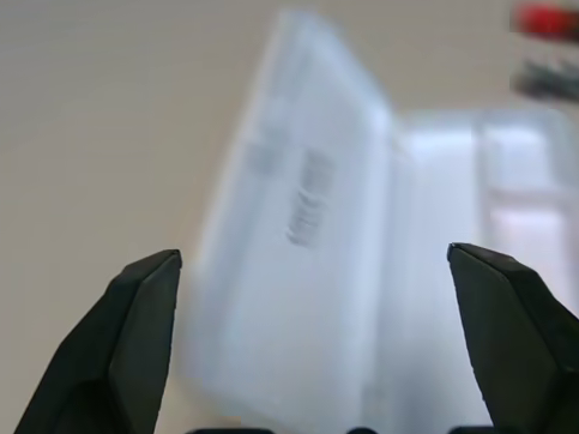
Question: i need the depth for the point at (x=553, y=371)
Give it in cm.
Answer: Estimated at 8 cm.

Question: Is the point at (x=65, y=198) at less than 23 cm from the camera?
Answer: No

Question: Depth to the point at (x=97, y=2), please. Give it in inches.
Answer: 23 in or so.

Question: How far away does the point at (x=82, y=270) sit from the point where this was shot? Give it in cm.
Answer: Looks like 28 cm.

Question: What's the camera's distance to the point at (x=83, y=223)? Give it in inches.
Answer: Roughly 12 in.

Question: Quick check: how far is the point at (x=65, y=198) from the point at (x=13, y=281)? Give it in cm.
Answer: Somewhere around 7 cm.

